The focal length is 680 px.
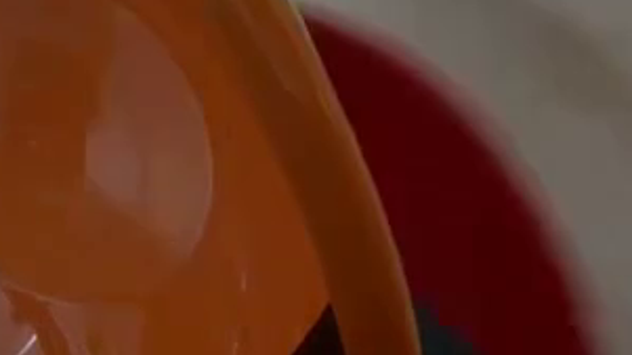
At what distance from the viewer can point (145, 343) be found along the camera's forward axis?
139mm

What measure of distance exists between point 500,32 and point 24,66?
0.201m

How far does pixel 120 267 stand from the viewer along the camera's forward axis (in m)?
0.140

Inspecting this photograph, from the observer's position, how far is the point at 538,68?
271 millimetres

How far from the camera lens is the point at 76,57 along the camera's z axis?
132 millimetres

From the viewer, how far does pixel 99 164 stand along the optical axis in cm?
13.6

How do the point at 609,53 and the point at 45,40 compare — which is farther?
the point at 609,53

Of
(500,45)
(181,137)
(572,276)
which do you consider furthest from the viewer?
(500,45)

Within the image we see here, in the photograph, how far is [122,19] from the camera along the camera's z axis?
127 millimetres

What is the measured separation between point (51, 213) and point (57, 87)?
2.6 centimetres

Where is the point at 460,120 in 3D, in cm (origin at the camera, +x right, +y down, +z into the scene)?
(5.9, -2.3, 27.8)

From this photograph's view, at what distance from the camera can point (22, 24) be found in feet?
0.432

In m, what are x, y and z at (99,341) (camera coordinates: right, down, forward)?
(-0.046, 0.035, 0.142)

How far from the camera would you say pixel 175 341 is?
0.136 meters

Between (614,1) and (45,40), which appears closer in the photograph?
(45,40)

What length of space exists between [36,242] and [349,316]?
9.5 cm

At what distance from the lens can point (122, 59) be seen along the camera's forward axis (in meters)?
0.129

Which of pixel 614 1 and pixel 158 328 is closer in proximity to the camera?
pixel 158 328

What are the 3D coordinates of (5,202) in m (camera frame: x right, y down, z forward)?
(-0.066, 0.005, 0.142)

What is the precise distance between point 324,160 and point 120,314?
91 mm

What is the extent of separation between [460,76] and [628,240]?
0.092m

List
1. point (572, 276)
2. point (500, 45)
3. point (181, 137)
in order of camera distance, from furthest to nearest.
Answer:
point (500, 45)
point (572, 276)
point (181, 137)

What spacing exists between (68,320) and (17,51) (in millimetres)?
57
